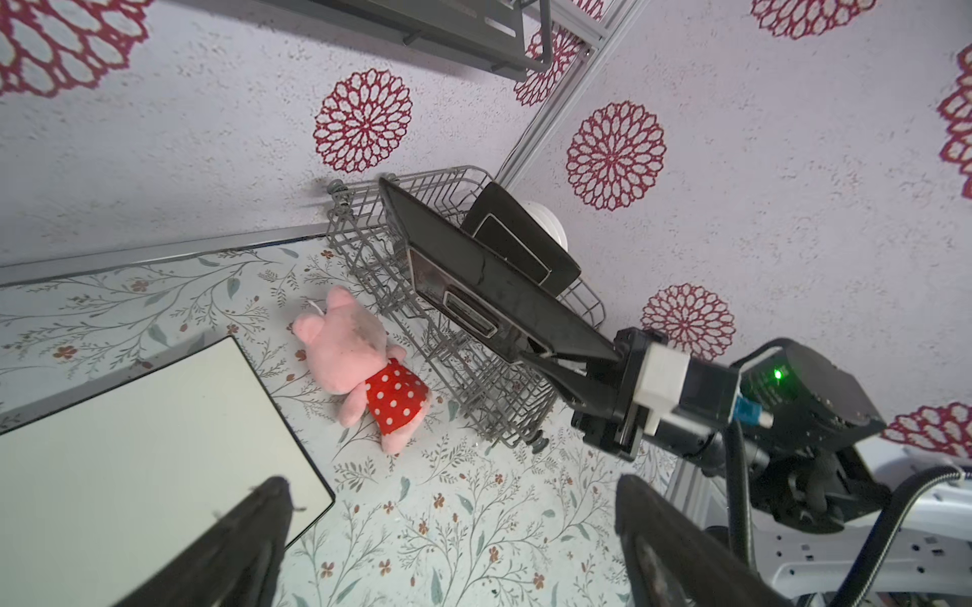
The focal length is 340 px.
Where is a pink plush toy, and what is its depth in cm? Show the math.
Pixel: (342, 336)
Opposite edges: (310, 313), (412, 434)
Apparent size = sqrt((412 - 310)^2 + (434 - 313)^2) = 158 px
Physical size ≈ 18.7 cm
Depth = focal length * physical size / apparent size = 340 * 18.7 / 158 = 40.2 cm
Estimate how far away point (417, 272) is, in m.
0.250
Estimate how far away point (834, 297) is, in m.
0.583
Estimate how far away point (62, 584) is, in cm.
24.8
